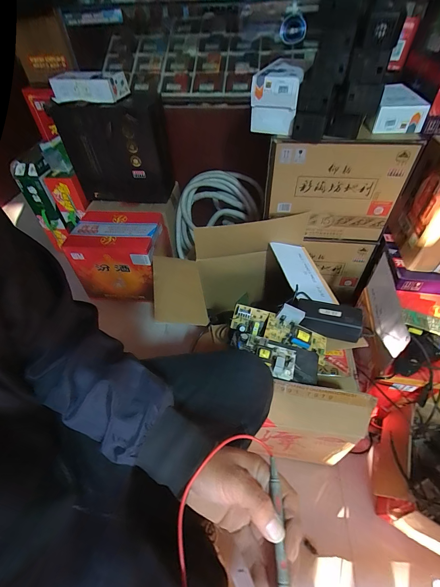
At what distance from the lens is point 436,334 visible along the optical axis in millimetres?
652

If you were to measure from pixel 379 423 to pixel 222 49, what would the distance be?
1386mm

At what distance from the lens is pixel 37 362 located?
31.9cm

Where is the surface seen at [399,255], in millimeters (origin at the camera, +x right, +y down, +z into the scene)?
(554, -117, 869)

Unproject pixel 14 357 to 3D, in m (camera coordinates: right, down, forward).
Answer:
(-0.210, 0.065, 0.287)

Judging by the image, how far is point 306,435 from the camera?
0.608 meters

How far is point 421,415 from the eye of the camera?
0.710 m

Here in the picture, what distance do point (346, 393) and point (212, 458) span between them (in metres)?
0.327

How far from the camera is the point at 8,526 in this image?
0.836ft

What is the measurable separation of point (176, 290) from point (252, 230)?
30.2 cm

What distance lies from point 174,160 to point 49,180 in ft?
1.655

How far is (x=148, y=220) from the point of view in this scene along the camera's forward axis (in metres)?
1.120

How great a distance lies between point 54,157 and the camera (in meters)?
1.077

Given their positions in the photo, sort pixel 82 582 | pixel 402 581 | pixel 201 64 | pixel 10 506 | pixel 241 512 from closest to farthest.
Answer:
pixel 10 506 < pixel 241 512 < pixel 82 582 < pixel 402 581 < pixel 201 64

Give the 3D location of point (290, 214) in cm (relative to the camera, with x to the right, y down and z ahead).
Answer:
(21.7, -24.4, 86.7)

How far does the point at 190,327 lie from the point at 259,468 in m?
0.822

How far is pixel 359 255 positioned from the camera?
97.8cm

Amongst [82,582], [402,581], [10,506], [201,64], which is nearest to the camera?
[10,506]

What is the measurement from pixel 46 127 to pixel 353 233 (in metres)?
1.284

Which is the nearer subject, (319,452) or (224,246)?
(319,452)

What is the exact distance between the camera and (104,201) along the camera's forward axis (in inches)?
46.34

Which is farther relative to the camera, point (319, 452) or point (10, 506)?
point (319, 452)

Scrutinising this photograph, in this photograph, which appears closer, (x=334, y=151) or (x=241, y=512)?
(x=241, y=512)
